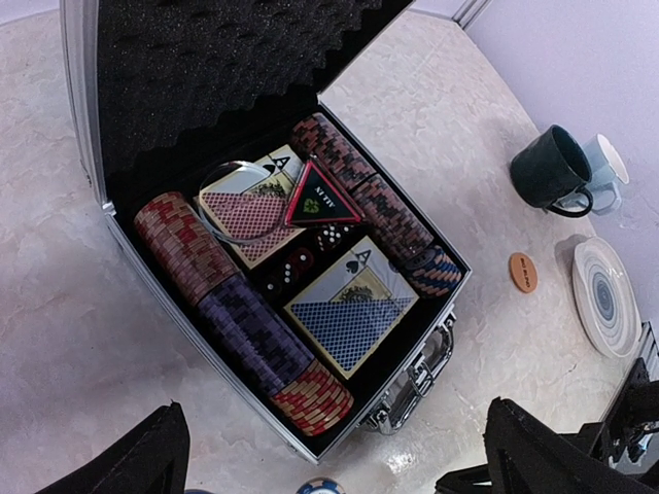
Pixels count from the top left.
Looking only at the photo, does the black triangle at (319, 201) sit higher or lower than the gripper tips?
In the photo, the black triangle at (319, 201) appears higher than the gripper tips.

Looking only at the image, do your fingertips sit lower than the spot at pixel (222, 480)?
No.

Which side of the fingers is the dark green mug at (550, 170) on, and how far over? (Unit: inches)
Close to 10.6 in right.

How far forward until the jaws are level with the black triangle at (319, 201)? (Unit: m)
Roughly 0.193 m.

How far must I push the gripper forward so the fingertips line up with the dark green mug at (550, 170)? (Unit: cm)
32.3 cm forward.

